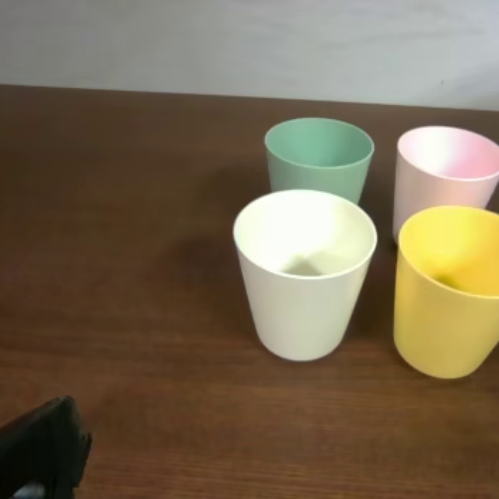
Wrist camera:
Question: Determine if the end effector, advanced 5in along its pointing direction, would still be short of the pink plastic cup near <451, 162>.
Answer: yep

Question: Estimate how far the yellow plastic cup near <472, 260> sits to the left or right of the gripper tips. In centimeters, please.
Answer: 10.2cm to the right

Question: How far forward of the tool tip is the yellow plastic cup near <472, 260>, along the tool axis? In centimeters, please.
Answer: 18.7cm

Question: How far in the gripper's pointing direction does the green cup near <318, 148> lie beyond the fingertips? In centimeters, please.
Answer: 29.7cm

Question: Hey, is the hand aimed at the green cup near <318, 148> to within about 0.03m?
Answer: yep

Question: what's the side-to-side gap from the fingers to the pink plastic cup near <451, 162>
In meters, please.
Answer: 0.111m to the right

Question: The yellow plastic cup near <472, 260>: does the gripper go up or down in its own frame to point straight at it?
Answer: down

